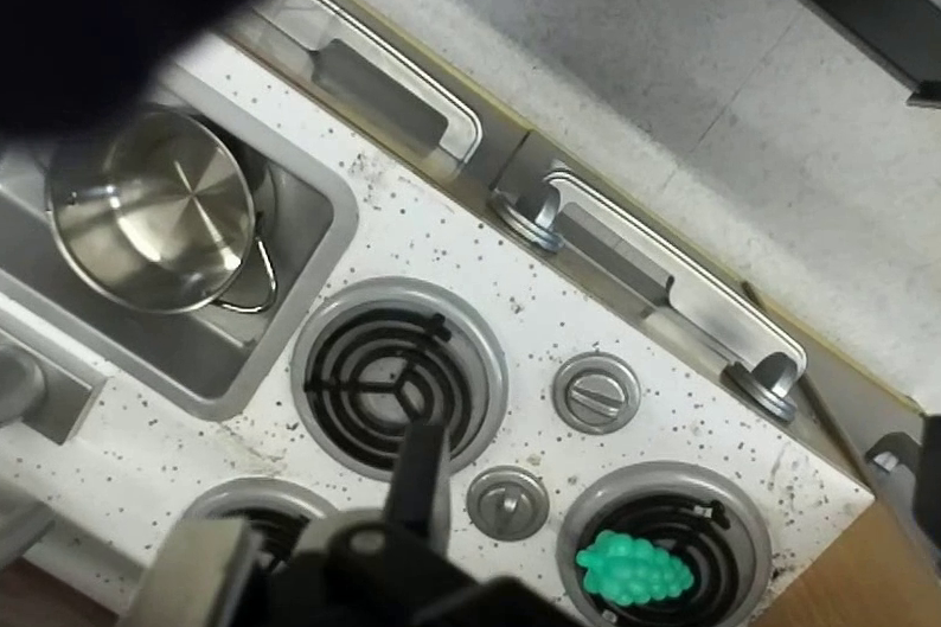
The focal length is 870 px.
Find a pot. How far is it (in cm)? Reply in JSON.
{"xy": [153, 212], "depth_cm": 55.4}
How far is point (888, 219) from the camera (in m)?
1.046
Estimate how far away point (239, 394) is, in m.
0.557
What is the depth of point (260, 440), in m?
0.570
